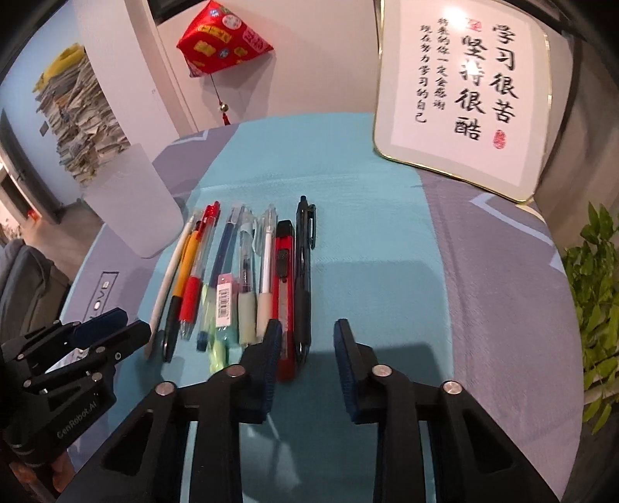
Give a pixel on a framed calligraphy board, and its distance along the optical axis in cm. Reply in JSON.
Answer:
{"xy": [464, 88], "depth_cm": 14.8}

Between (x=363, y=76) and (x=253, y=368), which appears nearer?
(x=253, y=368)

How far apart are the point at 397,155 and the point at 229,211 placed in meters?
0.184

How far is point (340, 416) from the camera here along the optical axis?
0.383ft

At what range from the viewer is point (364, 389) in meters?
0.075

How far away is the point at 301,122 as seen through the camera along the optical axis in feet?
1.032

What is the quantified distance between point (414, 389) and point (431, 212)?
0.162 metres

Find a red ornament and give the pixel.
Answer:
(221, 39)

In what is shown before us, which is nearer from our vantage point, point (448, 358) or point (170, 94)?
point (448, 358)

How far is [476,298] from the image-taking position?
0.458 ft

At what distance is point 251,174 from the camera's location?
25.3 centimetres

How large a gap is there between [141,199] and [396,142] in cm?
25.5

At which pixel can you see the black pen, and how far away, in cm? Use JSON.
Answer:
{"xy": [303, 271], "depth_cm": 16.8}

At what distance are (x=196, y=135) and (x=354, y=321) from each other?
1.421ft

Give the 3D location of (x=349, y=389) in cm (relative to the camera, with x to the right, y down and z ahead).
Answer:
(1.5, 4.6, 7.8)

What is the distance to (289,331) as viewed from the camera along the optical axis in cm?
14.6

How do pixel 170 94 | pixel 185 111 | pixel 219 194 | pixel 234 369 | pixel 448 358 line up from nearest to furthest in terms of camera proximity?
pixel 234 369 → pixel 448 358 → pixel 219 194 → pixel 170 94 → pixel 185 111

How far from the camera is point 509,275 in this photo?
5.57 inches

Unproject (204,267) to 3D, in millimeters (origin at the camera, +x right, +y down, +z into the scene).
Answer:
(-87, 3, 190)

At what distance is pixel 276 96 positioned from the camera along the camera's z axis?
48.5 cm

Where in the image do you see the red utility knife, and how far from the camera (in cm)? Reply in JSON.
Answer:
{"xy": [281, 278], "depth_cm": 16.7}

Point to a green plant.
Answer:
[596, 278]
